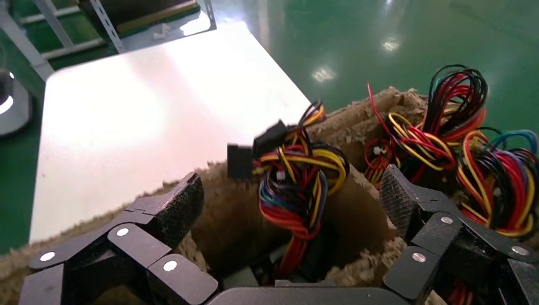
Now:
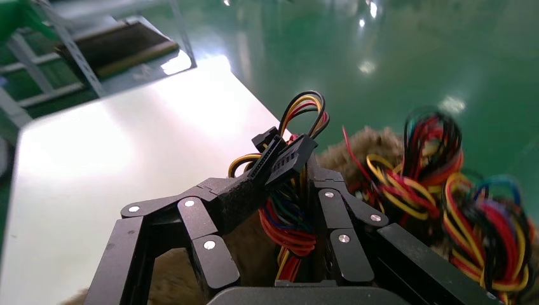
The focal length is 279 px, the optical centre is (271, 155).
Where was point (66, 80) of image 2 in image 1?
[86, 35]
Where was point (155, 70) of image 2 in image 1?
[175, 30]
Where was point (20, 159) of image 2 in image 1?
[46, 106]
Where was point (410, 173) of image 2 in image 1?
[431, 128]
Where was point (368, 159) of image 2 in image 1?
[391, 116]
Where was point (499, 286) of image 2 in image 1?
[502, 233]
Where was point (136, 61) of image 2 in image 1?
[157, 20]
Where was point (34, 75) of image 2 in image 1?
[54, 29]
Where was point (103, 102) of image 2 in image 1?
[123, 58]
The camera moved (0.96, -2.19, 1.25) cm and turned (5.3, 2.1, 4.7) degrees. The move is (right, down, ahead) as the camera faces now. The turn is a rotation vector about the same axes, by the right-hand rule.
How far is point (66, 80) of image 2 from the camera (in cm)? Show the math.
Same point in image 1: (86, 35)
Lens distortion: small
Without the rotation = (86, 35) rotated by (-5.3, -2.1, -4.7) degrees = (69, 77)
Parallax in x = 69 - 66 = 3 px, too small to triangulate
Estimated depth ≈ 211.8 cm
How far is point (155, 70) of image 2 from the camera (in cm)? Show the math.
Same point in image 1: (175, 30)
Lens distortion: small
Without the rotation = (175, 30) rotated by (-5.3, -2.1, -4.7) degrees = (158, 67)
Parallax in x = 158 - 155 = 3 px, too small to triangulate
Estimated depth ≈ 141.2 cm
